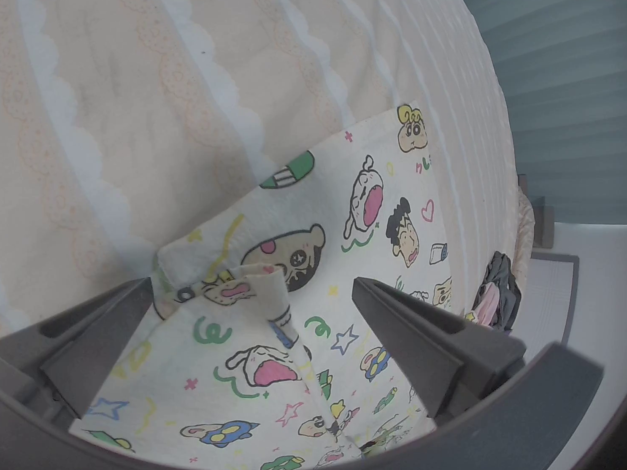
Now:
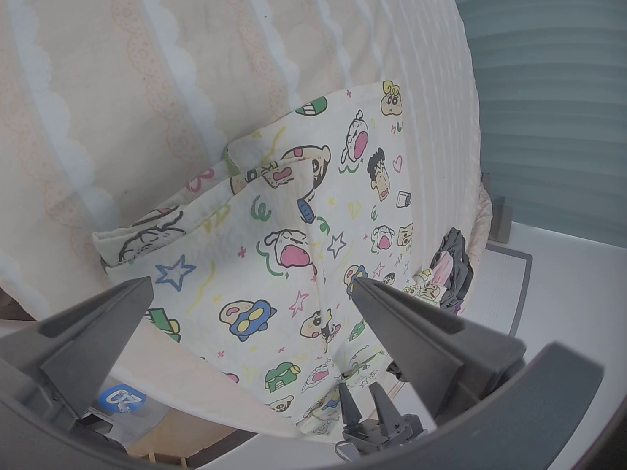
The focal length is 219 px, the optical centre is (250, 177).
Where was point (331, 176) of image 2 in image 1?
[330, 262]
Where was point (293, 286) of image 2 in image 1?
[278, 402]
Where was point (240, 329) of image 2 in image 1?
[215, 439]
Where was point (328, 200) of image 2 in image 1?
[329, 290]
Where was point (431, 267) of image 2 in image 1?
[475, 306]
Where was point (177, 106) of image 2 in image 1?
[78, 212]
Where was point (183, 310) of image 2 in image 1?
[131, 432]
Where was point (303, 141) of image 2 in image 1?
[275, 229]
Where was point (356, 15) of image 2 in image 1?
[349, 26]
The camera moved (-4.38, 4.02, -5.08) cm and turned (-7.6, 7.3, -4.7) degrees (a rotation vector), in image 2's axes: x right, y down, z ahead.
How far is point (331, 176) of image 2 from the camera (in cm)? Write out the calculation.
Match in image 1: (330, 262)
Lens distortion: too large to triangulate
Depth by eye ≈ 19.9 cm
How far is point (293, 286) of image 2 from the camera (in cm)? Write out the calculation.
Match in image 1: (278, 402)
Lens distortion: too large to triangulate
Depth by eye ≈ 17.5 cm
